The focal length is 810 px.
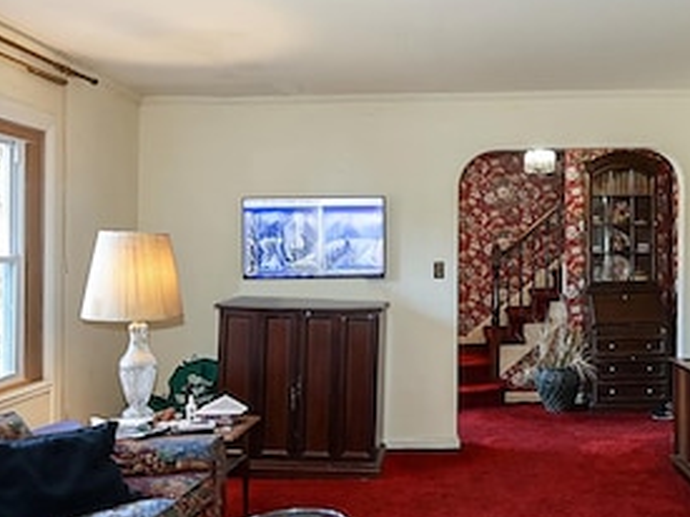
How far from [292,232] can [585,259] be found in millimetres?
3255

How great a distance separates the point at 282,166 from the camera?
20.0 feet

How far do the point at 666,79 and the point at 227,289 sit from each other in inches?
134

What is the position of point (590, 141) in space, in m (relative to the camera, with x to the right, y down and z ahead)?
(1.74, -0.83, 5.60)

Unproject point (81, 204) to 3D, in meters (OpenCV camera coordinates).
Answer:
(-1.52, -0.30, 5.34)

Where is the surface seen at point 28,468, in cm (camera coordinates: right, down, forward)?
(-112, 78, 321)

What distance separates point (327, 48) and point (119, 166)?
198cm

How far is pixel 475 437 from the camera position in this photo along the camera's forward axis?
249 inches

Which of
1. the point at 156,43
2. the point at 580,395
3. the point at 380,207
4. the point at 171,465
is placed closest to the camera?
the point at 171,465

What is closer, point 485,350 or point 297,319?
point 297,319

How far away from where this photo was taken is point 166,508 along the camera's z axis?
321cm

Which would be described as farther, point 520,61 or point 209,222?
point 209,222

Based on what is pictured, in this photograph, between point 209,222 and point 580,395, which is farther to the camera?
point 580,395

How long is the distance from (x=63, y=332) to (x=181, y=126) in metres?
1.87

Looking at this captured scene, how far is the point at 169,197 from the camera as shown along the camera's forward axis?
20.6ft

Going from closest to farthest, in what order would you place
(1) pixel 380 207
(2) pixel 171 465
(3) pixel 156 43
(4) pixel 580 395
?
(2) pixel 171 465 → (3) pixel 156 43 → (1) pixel 380 207 → (4) pixel 580 395

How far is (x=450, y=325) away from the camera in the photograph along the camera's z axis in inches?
229

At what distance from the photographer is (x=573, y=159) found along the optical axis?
8.01 m

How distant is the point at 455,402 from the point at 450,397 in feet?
0.18

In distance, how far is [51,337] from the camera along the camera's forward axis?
4.95m

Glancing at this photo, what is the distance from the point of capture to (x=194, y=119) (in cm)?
625

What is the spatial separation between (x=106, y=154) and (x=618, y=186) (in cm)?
462

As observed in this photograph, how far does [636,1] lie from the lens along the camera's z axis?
356 centimetres
